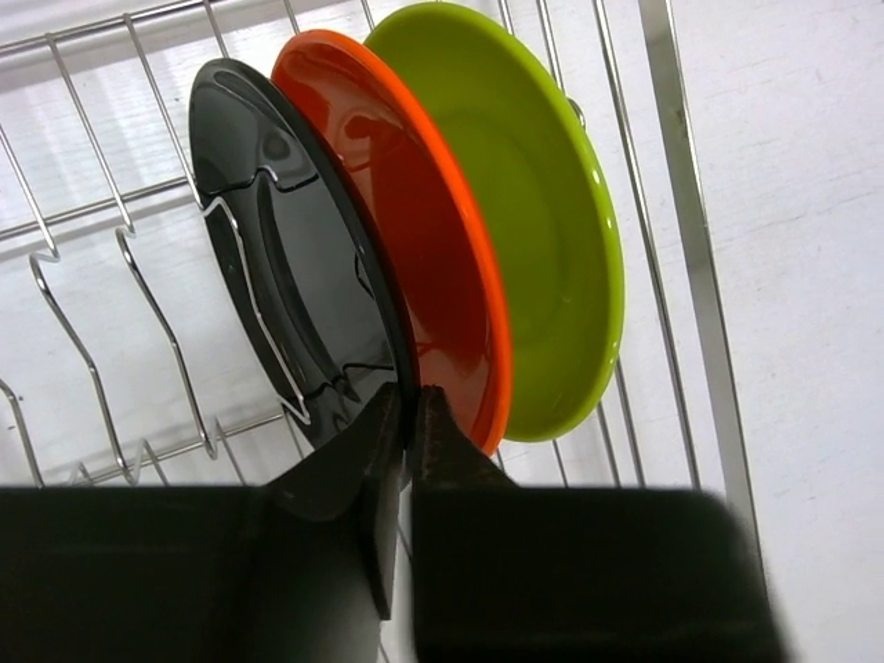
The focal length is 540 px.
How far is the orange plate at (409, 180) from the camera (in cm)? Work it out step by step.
True size ≈ 11.5 cm
Edges: (320, 30), (508, 413)
Size in pixels = sqrt((508 - 320)^2 + (413 - 30)^2) = 427 px
Depth = focal length * true size / size in pixels = 540 * 11.5 / 427 = 14.5 cm
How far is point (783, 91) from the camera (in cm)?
29.0
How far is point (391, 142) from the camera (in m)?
0.146
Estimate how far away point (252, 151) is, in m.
0.166
